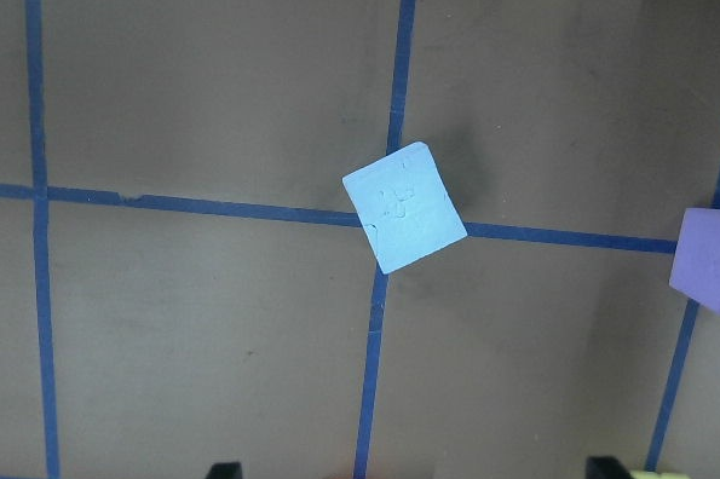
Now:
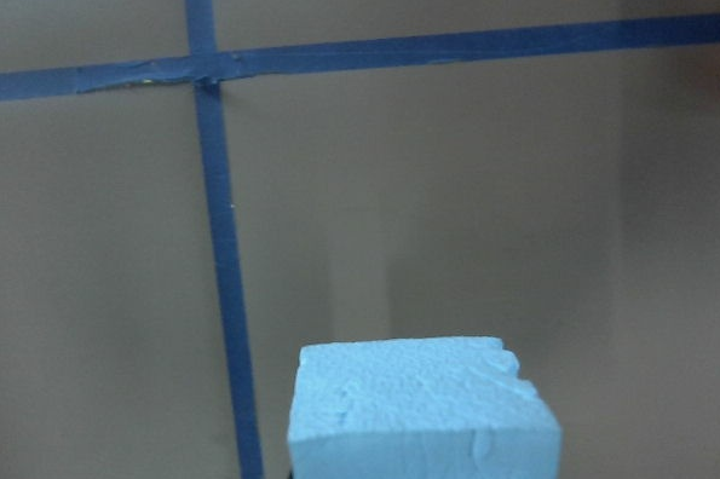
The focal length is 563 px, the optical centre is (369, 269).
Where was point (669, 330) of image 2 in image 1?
[296, 22]
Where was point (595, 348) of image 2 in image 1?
[253, 27]
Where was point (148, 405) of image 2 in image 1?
out of view
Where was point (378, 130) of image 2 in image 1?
out of view
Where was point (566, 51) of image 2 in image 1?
out of view
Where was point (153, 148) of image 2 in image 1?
out of view
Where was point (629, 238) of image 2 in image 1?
out of view
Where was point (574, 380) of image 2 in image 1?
[239, 46]
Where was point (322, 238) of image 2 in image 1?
out of view
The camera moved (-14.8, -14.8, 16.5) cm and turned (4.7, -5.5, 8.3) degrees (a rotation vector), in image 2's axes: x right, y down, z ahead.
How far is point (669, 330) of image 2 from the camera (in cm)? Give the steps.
In image 1: (296, 22)
Lens distortion: small
Without the rotation = (296, 22) rotated by (-4.7, 5.5, -8.3) degrees = (322, 86)
Disparity in x = 322 - 669 = -347 px
Pixels from centre = 322 - 369 = -47 px
Depth = (focal length * move right - pixels from centre * move ahead) / disparity = (563 * (-14.8) - (-47) * 16.5) / (-347) = (-8332.4 - (-775.5)) / (-347) = -7556.9 / (-347) = 21.8 cm
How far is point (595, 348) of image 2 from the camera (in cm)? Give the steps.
In image 1: (253, 27)
Lens distortion: small
Without the rotation = (253, 27) rotated by (-4.7, 5.5, -8.3) degrees = (282, 98)
Disparity in x = 282 - 595 = -313 px
Pixels from centre = 282 - 369 = -87 px
Depth = (focal length * move right - pixels from centre * move ahead) / disparity = (563 * (-14.8) - (-87) * 16.5) / (-313) = (-8332.4 - (-1435.5)) / (-313) = -6896.9 / (-313) = 22.0 cm
